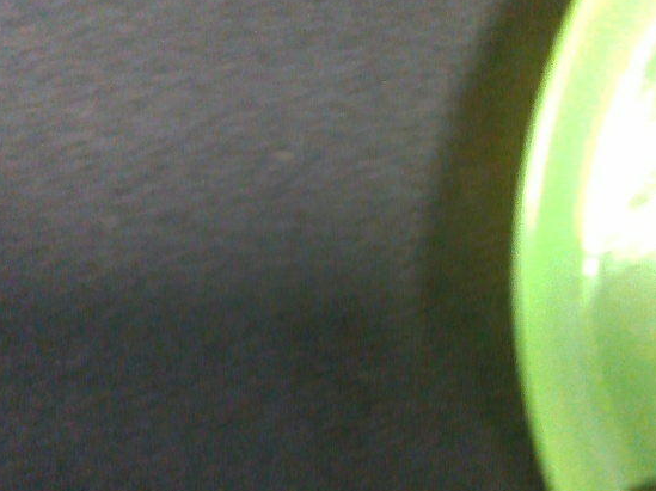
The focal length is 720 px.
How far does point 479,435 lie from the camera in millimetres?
122

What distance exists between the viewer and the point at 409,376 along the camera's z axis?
0.122 meters

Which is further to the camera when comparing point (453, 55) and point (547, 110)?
point (453, 55)

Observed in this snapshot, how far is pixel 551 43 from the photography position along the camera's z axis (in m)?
0.122

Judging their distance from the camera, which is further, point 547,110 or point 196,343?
point 196,343

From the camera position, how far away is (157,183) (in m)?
0.124

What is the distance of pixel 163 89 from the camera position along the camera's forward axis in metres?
0.124

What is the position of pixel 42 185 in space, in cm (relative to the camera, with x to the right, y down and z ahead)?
(-4.8, -1.0, 12.5)

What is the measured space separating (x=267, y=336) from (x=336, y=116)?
0.128 feet

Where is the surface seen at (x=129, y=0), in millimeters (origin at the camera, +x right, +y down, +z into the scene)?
(-33, -41, 124)

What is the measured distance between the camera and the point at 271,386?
123 millimetres

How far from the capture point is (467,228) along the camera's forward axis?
12.2cm

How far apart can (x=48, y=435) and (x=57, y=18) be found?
70 mm

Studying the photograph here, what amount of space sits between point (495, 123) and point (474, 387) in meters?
0.045

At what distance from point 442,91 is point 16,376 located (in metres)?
0.087

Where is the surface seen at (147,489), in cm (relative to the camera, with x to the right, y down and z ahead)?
(-3.0, 4.1, 12.4)

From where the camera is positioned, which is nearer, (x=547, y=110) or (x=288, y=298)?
(x=547, y=110)

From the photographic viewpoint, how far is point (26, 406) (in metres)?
0.125

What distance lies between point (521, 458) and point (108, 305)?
7.4 cm

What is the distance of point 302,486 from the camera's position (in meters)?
0.123

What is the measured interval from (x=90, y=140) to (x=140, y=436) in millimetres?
51
